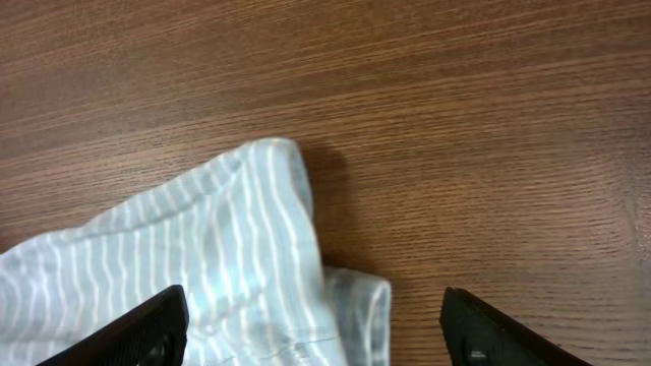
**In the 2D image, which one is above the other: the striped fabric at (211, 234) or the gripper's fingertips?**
the striped fabric at (211, 234)

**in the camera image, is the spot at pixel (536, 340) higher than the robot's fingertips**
no

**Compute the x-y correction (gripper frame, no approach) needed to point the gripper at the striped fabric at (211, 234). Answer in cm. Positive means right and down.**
[-6.1, 2.9]

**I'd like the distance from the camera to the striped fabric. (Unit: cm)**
17.9

